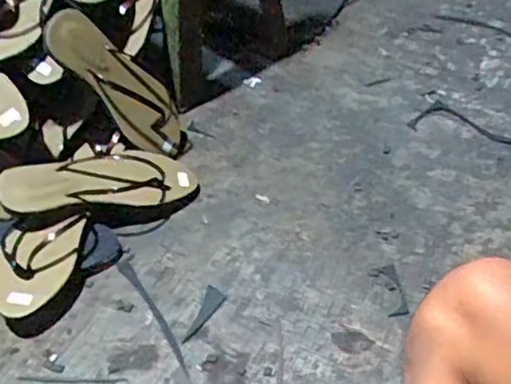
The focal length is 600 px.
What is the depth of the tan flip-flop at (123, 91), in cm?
83.3
